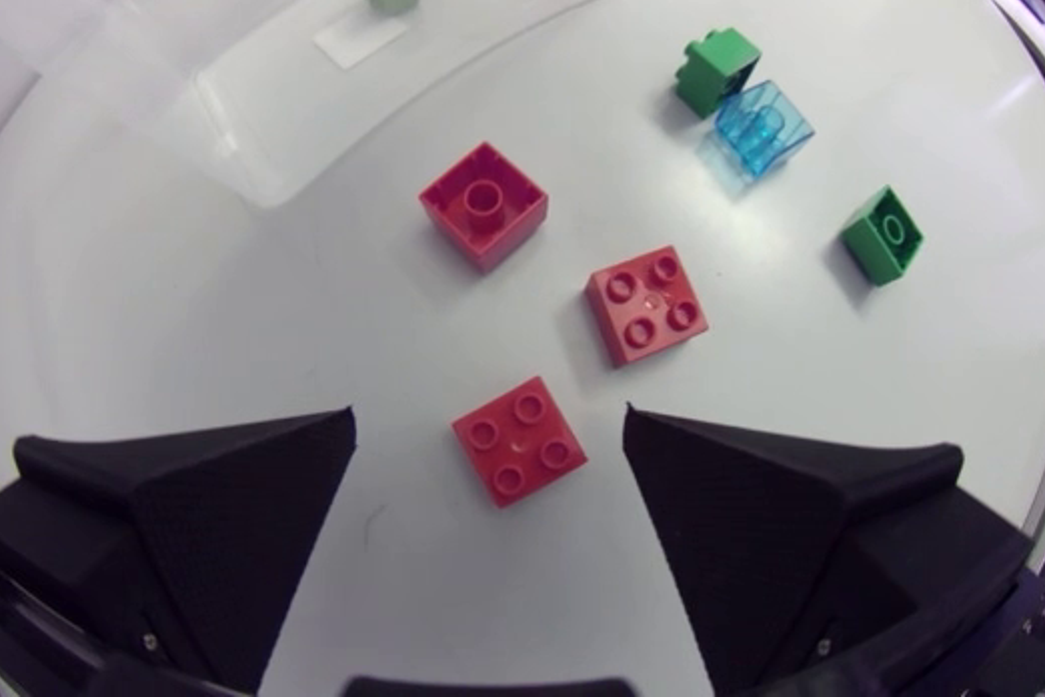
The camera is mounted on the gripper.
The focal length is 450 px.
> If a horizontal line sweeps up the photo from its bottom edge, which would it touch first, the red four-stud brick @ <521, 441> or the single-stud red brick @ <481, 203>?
The red four-stud brick
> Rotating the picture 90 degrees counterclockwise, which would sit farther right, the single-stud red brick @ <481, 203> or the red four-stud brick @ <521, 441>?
The red four-stud brick
